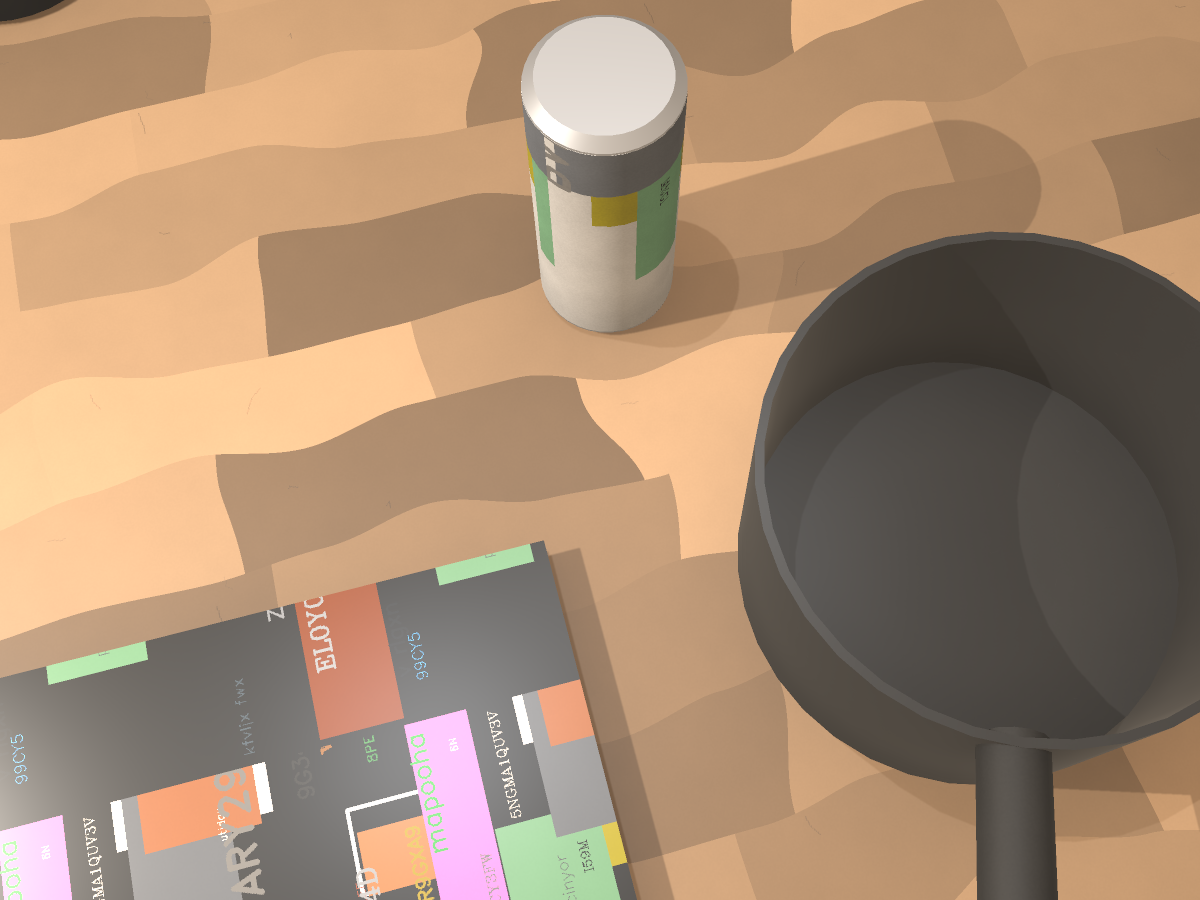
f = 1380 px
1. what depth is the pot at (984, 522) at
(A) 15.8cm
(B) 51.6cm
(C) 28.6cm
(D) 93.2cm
B
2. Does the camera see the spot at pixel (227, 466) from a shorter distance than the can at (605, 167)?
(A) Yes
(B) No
B
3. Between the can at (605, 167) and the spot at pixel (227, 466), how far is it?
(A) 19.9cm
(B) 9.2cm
A
